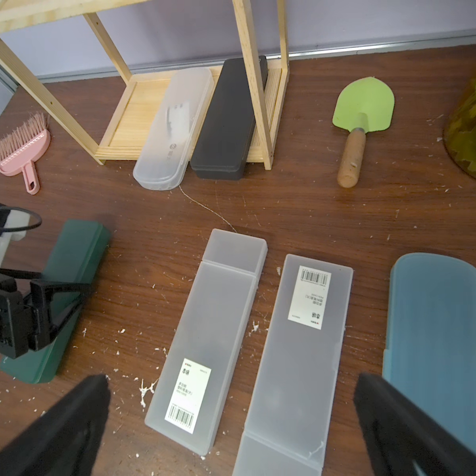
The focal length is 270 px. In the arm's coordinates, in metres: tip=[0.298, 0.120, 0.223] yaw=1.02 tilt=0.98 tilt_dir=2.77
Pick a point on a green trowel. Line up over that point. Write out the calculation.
Green trowel: pixel (364, 110)
Where the gripper would land: (275, 392)
Offset right in the picture ≈ 0.151 m
Offset up in the picture ≈ 0.323 m
Picture right, in the arm's axes = (cos(yaw), sin(yaw)) = (cos(1.02), sin(1.02)) = (0.523, 0.852)
Picture up, in the arm's axes = (-sin(yaw), cos(yaw)) = (-0.852, 0.523)
Move = offset right × picture right + offset up × picture up = 0.151 × (0.523, 0.852) + 0.323 × (-0.852, 0.523) = (-0.196, 0.298) m
Goal = tip + move = (0.298, 0.120) + (-0.196, 0.298) = (0.102, 0.418) m
Length of the move = √((-0.196)² + 0.298²) = 0.357 m
Lined up before moving (within 0.02 m)? 0.357 ≥ 0.02, so no
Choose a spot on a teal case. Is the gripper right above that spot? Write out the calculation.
Teal case: pixel (435, 354)
Where the gripper would land: (275, 392)
Offset right in the picture ≈ 0.143 m
Offset up in the picture ≈ 0.028 m
Picture right, in the arm's axes = (cos(yaw), sin(yaw)) = (cos(1.02), sin(1.02)) = (0.523, 0.852)
Picture up, in the arm's axes = (-sin(yaw), cos(yaw)) = (-0.852, 0.523)
Move = offset right × picture right + offset up × picture up = 0.143 × (0.523, 0.852) + 0.028 × (-0.852, 0.523) = (0.051, 0.136) m
Goal = tip + move = (0.298, 0.120) + (0.051, 0.136) = (0.349, 0.256) m
Length of the move = √(0.051² + 0.136²) = 0.145 m
Lined up (within 0.02 m)? 0.145 ≥ 0.02, so no
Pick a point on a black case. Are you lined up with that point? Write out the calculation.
Black case: pixel (218, 159)
Where the gripper would land: (275, 392)
Offset right in the picture ≈ -0.047 m
Offset up in the picture ≈ 0.255 m
Picture right, in the arm's axes = (cos(yaw), sin(yaw)) = (cos(1.02), sin(1.02)) = (0.523, 0.852)
Picture up, in the arm's axes = (-sin(yaw), cos(yaw)) = (-0.852, 0.523)
Move = offset right × picture right + offset up × picture up = -0.047 × (0.523, 0.852) + 0.255 × (-0.852, 0.523) = (-0.242, 0.093) m
Goal = tip + move = (0.298, 0.120) + (-0.242, 0.093) = (0.056, 0.213) m
Length of the move = √((-0.242)² + 0.093²) = 0.259 m
Lined up (within 0.02 m)? 0.259 ≥ 0.02, so no
